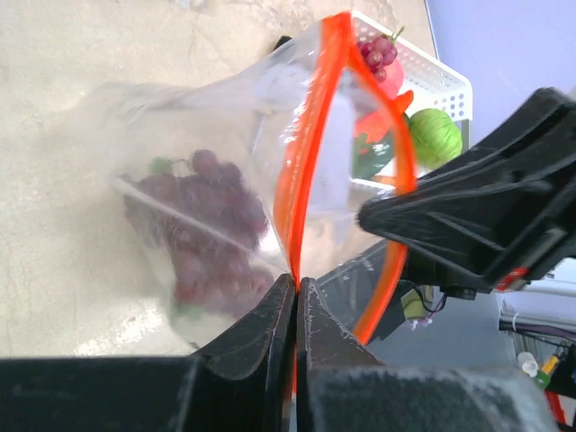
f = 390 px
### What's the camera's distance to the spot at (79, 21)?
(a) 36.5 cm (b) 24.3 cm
(a)

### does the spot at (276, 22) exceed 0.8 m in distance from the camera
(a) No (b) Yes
(a)

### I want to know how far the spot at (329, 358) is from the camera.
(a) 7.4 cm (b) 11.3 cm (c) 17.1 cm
(a)

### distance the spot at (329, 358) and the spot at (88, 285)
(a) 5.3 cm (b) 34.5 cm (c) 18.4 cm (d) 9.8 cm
(b)

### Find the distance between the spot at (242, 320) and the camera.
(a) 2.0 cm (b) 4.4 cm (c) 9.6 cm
(c)

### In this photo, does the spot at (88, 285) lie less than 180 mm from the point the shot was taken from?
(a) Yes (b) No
(b)

